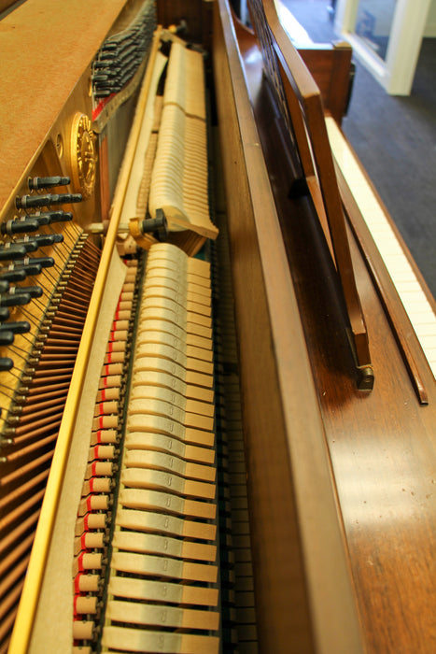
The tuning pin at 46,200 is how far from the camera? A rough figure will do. Approximately 35 cm
